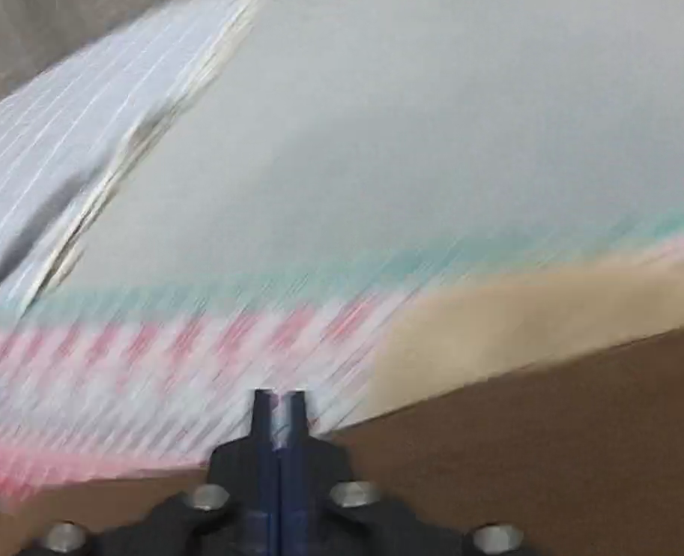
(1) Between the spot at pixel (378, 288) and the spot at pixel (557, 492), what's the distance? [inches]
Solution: Around 5.1 inches.
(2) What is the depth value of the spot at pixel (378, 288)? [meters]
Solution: Its depth is about 0.222 meters.
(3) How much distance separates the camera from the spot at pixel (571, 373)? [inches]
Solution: Close to 5.8 inches.
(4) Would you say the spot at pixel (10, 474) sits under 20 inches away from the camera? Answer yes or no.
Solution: yes
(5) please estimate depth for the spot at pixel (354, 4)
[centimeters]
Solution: Roughly 58.7 centimeters from the viewpoint.
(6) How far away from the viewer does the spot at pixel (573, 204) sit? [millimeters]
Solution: Approximately 241 millimeters.
